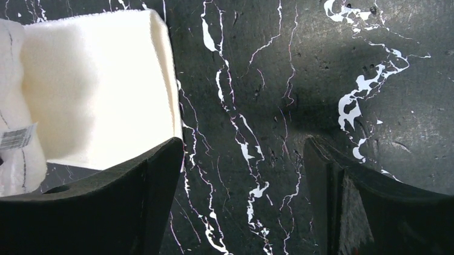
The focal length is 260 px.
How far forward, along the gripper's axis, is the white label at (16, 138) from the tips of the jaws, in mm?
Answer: 28
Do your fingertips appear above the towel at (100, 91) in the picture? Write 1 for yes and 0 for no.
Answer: 0
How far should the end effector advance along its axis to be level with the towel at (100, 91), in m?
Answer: 0.092
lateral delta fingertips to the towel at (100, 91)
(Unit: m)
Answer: left by 0.137
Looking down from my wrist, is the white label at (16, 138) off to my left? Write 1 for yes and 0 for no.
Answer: 1
